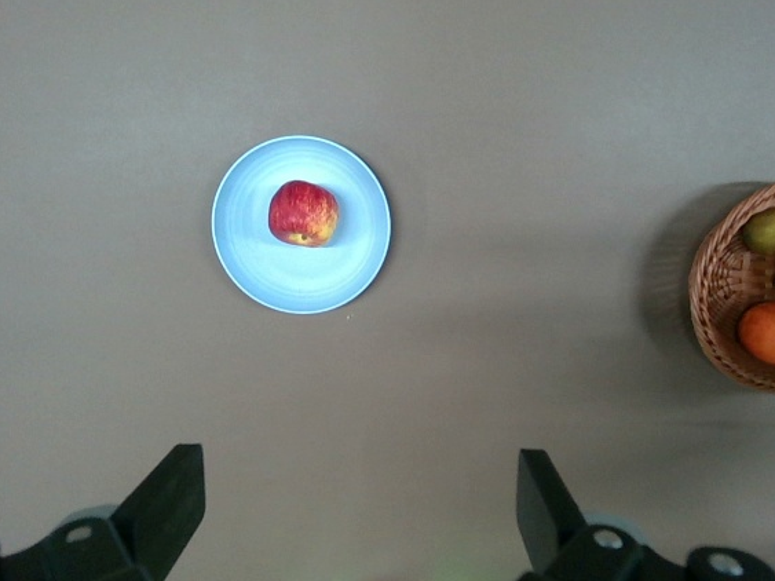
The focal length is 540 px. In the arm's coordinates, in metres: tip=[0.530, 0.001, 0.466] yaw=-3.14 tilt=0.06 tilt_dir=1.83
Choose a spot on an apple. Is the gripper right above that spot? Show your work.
Apple: at (303, 209)
Where the gripper would land: (380, 273)
Offset right in the picture ≈ -0.074 m
Offset up in the picture ≈ 0.077 m
Picture right, in the arm's axes = (cos(yaw), sin(yaw)) = (cos(-3.14), sin(-3.14)) = (-1.000, -0.002)
Picture up, in the arm's axes = (-sin(yaw), cos(yaw)) = (0.002, -1.000)
Move = offset right × picture right + offset up × picture up = -0.074 × (-1.000, -0.002) + 0.077 × (0.002, -1.000) = (0.074, -0.077) m
New position = tip + move = (0.530, 0.001) + (0.074, -0.077) = (0.604, -0.076) m
Distance to move = √(0.074² + (-0.077)²) = 0.107 m
Lined up (within 0.02 m)? 0.107 ≥ 0.02, so no
